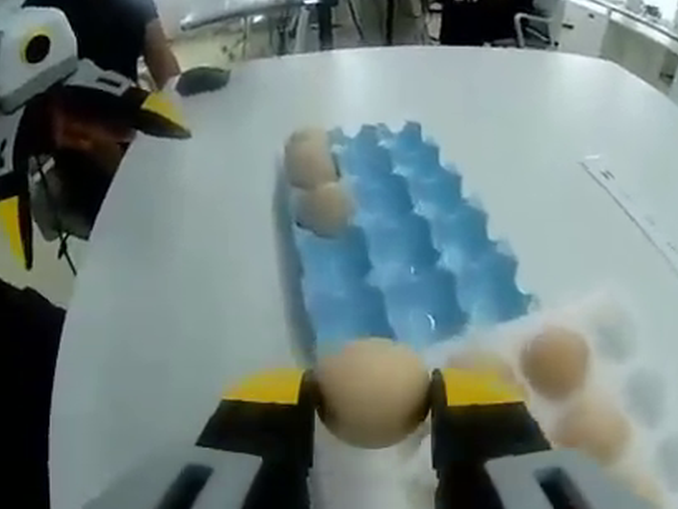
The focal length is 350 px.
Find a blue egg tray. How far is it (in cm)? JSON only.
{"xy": [418, 271], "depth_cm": 22.9}
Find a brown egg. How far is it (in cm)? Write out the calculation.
Position in the image: (325, 208)
Edges: (324, 184), (324, 236)
Span in pixels = 236 - 184 = 52 px
Actual span: about 3.7 cm
Distance = focal length * actual span / span in pixels = 350 * 3.7 / 52 = 24.9 cm
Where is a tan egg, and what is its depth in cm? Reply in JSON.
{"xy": [373, 385], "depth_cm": 9.3}
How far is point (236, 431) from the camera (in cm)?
6.3
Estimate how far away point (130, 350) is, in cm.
19.7
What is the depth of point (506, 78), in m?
0.587
